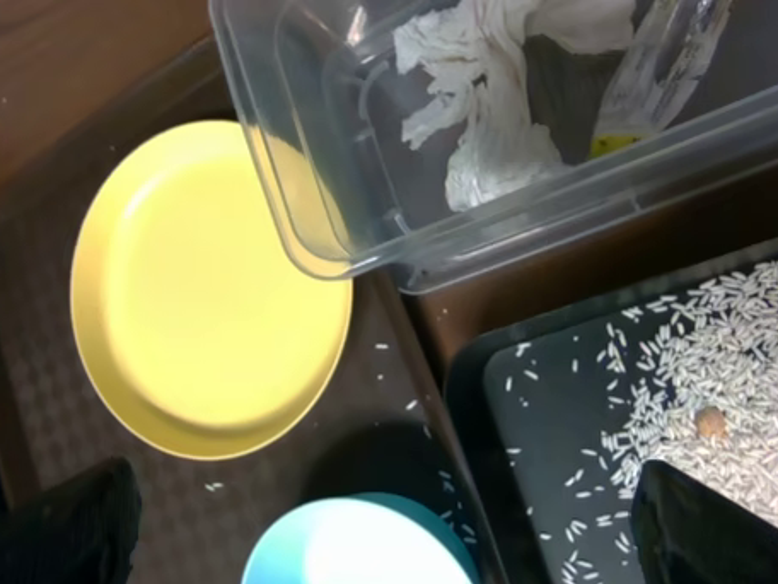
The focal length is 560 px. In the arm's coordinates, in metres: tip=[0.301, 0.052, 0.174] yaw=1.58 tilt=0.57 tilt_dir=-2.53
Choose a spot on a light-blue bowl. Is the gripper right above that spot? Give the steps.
Light-blue bowl: at (357, 564)
Spot straight below the gripper: (510, 392)
Error right in the picture ≈ -0.078 m
Error up in the picture ≈ -0.093 m
Picture right, in the arm's axes = (cos(yaw), sin(yaw)) = (cos(1.58), sin(1.58)) = (-0.009, 1.000)
Picture up, in the arm's axes = (-sin(yaw), cos(yaw)) = (-1.000, -0.009)
Move = error right × picture right + error up × picture up = -0.078 × (-0.009, 1.000) + (-0.093) × (-1.000, -0.009) = (0.094, -0.077) m
Target = tip + move = (0.301, 0.052) + (0.094, -0.077) = (0.395, -0.025) m
Distance to move = √(0.094² + (-0.077)²) = 0.122 m
Lined up (within 0.02 m)? 0.122 ≥ 0.02, so no
